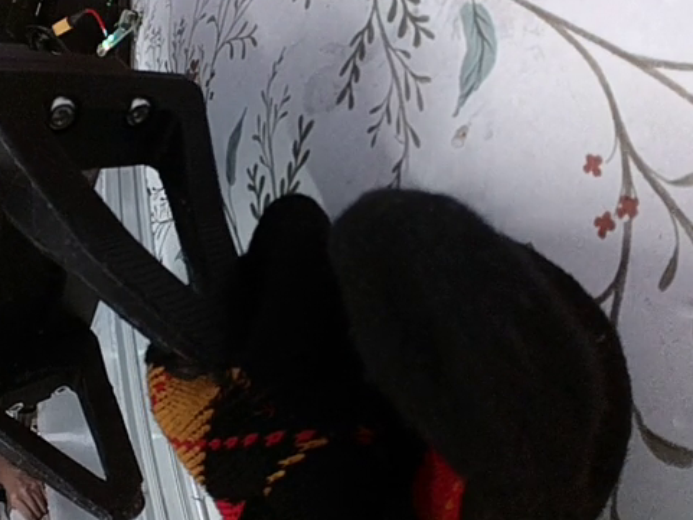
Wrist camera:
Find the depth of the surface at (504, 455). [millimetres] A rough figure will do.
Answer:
68
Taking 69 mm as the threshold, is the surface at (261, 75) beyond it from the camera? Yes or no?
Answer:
Yes
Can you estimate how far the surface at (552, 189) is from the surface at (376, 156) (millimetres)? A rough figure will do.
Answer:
48
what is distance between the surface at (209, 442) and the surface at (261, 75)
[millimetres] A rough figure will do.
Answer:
129
